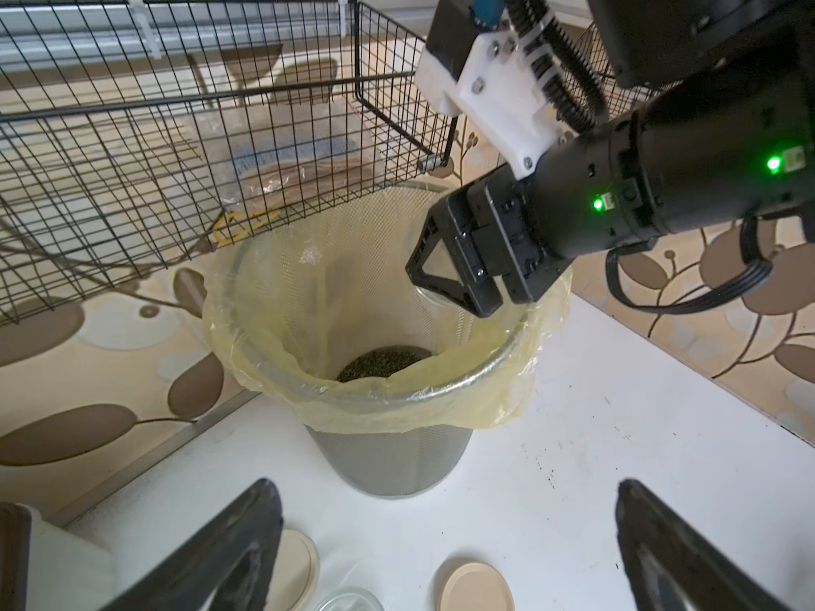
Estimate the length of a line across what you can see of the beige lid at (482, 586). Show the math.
True size ≈ 7.2 cm
Edge pixels: (443, 586), (508, 586)
Apparent size = 508 - 443 = 65 px
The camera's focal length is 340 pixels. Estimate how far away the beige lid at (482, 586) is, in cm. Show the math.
Depth = focal length × true size / apparent size = 340 × 7.2 / 65 = 37.7 cm
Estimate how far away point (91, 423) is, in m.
0.387
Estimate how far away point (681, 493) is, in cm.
46.7
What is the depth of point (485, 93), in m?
0.181
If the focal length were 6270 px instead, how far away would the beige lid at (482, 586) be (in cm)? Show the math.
Depth = focal length × true size / apparent size = 6270 × 7.2 / 65 = 694.5 cm
